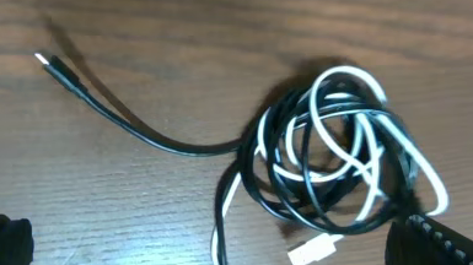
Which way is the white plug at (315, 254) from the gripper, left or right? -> Relative to the gripper, the white plug at (315, 254) is on the right.
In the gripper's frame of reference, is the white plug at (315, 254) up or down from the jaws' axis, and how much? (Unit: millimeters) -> The up/down move of the end effector in its own frame that lines it up with the white plug at (315, 254) is 112 mm down.
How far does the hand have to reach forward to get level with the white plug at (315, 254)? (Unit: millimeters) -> To be level with the white plug at (315, 254), the gripper must still advance 99 mm.
